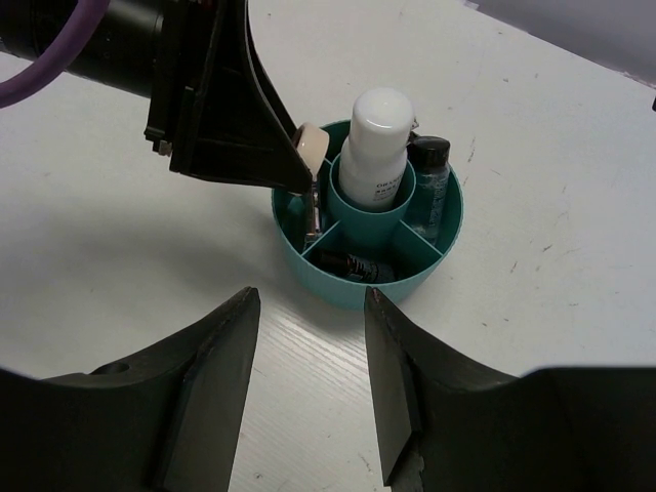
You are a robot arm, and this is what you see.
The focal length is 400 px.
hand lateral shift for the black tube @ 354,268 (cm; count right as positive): +2.5
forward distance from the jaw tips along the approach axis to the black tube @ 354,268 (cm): 10.1
